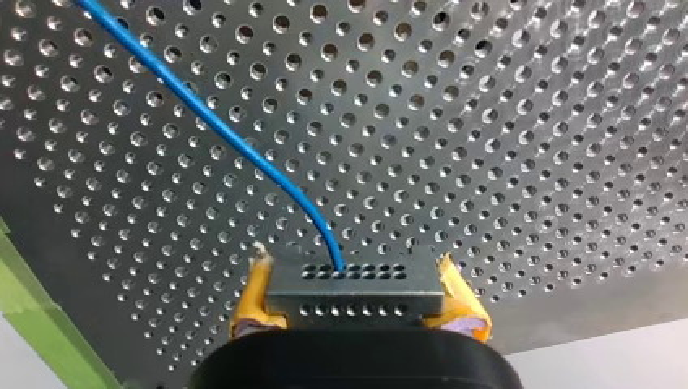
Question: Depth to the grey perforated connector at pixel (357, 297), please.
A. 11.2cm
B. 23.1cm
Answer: A.

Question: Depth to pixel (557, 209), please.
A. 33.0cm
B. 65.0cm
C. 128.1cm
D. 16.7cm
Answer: A.

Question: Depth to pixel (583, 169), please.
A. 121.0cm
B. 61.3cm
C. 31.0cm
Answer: C.

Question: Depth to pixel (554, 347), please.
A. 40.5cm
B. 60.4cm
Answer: A.

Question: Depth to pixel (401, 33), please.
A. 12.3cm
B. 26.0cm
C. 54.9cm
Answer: B.

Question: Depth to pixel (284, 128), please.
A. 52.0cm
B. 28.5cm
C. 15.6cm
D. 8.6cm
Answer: B.

